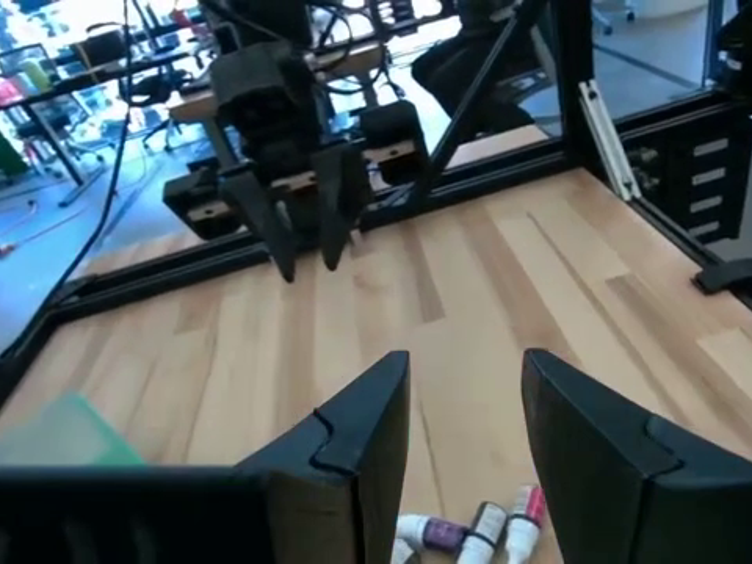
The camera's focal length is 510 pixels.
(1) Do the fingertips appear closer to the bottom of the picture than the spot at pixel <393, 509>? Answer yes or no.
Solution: No
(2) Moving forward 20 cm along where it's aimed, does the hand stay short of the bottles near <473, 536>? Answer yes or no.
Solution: No
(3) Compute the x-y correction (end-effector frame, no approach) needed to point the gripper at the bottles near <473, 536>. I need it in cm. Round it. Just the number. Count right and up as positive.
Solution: [+2, -18]
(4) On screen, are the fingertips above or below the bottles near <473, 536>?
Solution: Above
